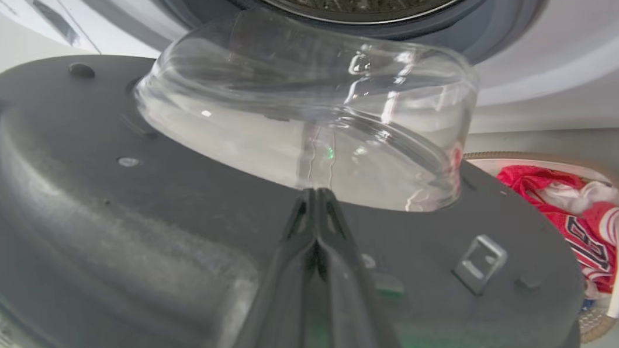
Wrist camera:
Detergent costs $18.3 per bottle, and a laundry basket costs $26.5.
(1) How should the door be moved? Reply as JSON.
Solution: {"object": "washing machine door", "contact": "outer rim", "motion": "swing gently on its hinge", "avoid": "hitting the clear bowl"}
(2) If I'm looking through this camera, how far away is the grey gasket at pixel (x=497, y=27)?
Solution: The estimated depth of the grey gasket at pixel (x=497, y=27) from the camera is 9.2 inches.
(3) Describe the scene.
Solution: A front-loading washing machine stands with its door open, seen from close up. A dark gripper points up from the bottom of the view. On the right, a basket on the floor holds red and white clothes.
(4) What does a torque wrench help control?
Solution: It helps control how tightly a bolt or nut is turned.
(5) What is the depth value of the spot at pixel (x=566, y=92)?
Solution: From the lens, the spot at pixel (x=566, y=92) is about 11.2 inches away.
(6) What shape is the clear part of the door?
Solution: It is a rounded, bulging bowl shape.
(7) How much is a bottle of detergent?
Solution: A bottle of detergent costs $18.3.
